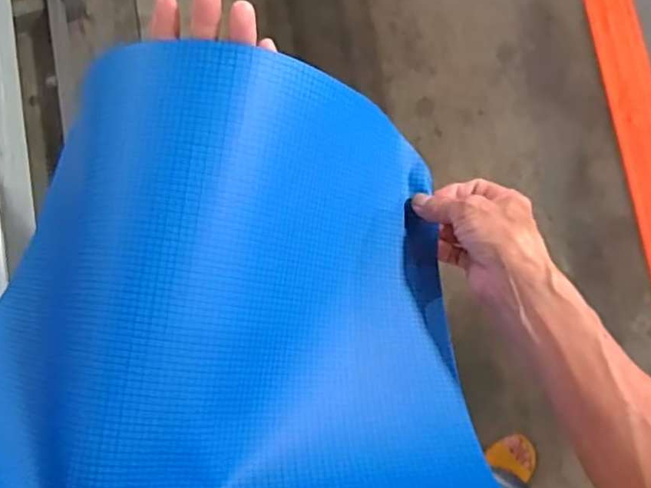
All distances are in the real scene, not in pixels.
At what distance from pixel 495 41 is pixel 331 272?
103.1cm

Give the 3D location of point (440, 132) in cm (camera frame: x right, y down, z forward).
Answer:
(23.8, -23.0, 134.1)

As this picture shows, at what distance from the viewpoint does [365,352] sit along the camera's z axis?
45.7 centimetres

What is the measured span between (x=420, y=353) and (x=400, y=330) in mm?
23

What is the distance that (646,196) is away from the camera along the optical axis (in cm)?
81.5

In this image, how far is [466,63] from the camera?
134.9 centimetres

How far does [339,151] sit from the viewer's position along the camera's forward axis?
468mm

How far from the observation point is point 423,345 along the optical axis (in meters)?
0.47

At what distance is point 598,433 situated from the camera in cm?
37.9

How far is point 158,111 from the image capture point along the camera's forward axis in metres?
0.42

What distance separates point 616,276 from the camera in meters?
1.22

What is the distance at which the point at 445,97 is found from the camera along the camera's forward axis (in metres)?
1.35

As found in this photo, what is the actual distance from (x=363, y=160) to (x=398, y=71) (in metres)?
0.93

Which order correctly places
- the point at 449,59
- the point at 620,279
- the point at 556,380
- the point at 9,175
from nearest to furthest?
the point at 556,380 → the point at 9,175 → the point at 620,279 → the point at 449,59

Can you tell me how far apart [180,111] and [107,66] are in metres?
0.06

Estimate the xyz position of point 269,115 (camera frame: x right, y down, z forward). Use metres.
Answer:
(-0.040, -0.087, 0.432)

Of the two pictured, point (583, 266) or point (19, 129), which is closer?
point (19, 129)

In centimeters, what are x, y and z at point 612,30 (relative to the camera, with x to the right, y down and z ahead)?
(36.7, -27.1, 84.9)

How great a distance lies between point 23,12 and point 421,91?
2.989 ft

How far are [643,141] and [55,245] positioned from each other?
28.04 inches

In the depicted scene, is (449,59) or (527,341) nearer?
(527,341)

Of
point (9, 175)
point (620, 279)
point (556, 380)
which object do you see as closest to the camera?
point (556, 380)

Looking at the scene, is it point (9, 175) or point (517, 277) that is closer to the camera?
point (517, 277)
